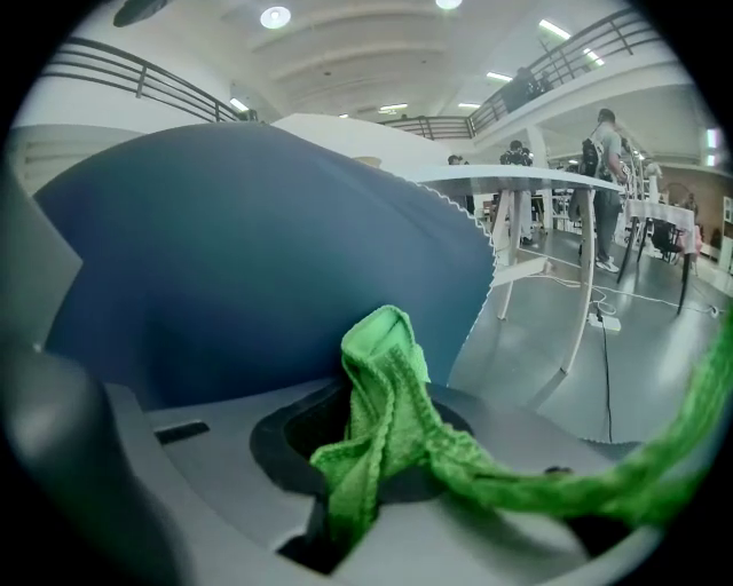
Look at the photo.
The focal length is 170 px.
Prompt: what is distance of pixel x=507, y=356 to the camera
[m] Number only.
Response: 0.654

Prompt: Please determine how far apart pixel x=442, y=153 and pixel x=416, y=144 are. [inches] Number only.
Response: 23.9

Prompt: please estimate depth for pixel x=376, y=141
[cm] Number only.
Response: 263.6

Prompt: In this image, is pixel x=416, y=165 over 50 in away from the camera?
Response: yes

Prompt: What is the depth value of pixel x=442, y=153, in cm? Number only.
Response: 283.6

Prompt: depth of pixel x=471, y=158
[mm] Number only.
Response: 3550

